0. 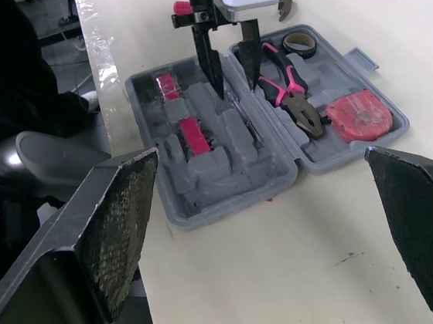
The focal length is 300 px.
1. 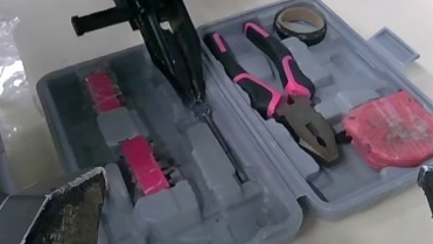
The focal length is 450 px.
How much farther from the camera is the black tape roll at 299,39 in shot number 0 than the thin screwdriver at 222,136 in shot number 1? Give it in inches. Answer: 3in.
